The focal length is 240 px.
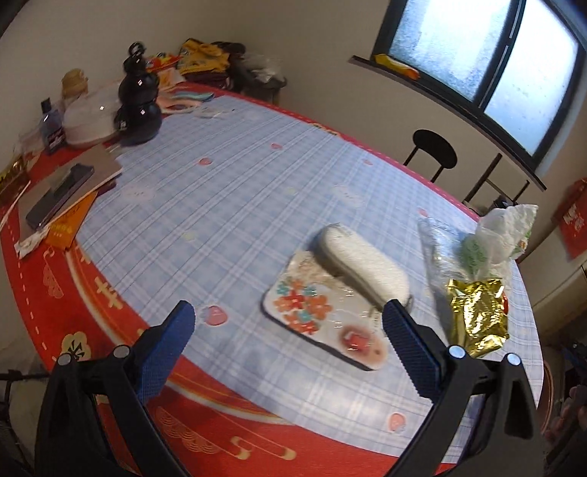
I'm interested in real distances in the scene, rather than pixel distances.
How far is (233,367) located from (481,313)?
353 millimetres

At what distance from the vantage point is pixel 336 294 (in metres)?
0.290

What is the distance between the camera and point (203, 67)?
736mm

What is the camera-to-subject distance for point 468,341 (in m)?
0.251

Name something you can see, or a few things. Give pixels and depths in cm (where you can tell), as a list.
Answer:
- phone (58, 192)
- black gourd-shaped bottle (139, 97): 32.5 cm
- plastic bag (503, 234)
- gold foil wrapper (478, 318): 25.8 cm
- flowered tray (320, 322): 25.9 cm
- black stool (434, 150): 89.7 cm

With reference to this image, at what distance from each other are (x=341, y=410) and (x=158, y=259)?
11.26 inches

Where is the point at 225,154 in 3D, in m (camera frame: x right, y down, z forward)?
(-0.135, -0.167, 0.434)

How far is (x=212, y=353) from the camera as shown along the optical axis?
0.712 feet

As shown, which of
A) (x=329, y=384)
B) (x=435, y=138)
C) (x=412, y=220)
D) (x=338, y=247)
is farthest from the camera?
(x=435, y=138)

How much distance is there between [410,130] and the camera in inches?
45.07

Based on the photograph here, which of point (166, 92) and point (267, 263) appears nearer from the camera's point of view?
point (267, 263)

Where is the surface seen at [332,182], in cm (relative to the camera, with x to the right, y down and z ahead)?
(7.8, -11.1, 45.1)

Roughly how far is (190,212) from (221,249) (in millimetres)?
82

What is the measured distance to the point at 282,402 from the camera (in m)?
0.200

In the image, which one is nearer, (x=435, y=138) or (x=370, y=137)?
(x=435, y=138)

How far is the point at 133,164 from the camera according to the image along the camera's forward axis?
36.3 cm

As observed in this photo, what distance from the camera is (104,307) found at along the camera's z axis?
205 millimetres

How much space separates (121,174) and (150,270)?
0.755 feet
